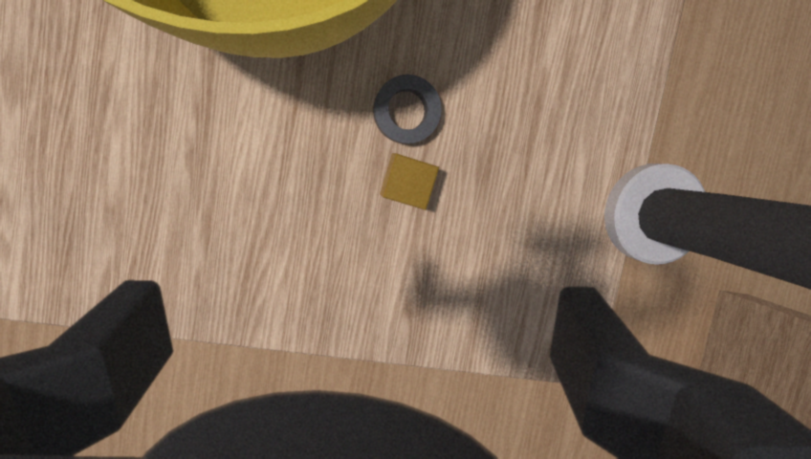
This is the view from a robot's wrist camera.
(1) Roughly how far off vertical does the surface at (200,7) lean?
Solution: ~90°.
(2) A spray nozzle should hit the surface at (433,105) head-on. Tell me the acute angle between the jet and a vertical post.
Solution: ~0°.
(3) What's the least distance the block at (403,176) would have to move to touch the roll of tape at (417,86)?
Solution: ~1.0 centimeters.
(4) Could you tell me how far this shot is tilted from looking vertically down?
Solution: ~11°.
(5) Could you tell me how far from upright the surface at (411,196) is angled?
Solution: ~90°.
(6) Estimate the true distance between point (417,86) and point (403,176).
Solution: ~7.4 centimeters.
